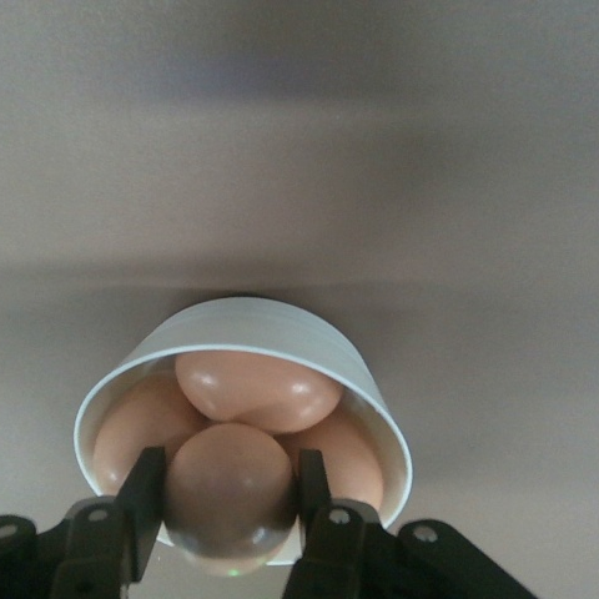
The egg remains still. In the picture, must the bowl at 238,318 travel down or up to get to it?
down
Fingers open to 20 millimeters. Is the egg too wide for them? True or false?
True
